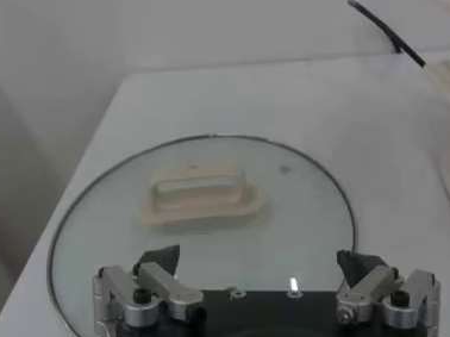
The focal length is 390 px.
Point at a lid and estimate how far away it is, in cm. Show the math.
Pixel: (230, 197)
Edge pixels: (47, 270), (343, 191)
Span in pixels = √((343 - 47)² + (270 - 191)²) = 306 px
Physical span ≈ 28.8 cm
Depth = focal length × physical span / span in pixels = 390 × 28.8 / 306 = 36.7 cm
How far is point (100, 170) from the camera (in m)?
0.453
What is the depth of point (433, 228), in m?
0.360
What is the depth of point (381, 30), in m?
0.611
